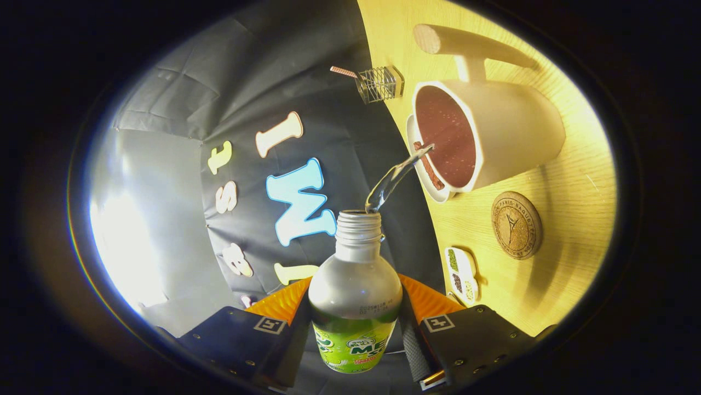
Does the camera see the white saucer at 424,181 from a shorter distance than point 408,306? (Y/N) N
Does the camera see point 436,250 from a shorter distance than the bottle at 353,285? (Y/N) N
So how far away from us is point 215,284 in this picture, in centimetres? Roughly 94.0 cm from the viewpoint.
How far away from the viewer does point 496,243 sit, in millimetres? I'd say 188 mm.
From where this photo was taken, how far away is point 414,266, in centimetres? It's 58.0 cm away.
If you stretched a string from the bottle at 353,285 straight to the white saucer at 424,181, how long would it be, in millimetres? Close to 363 mm.
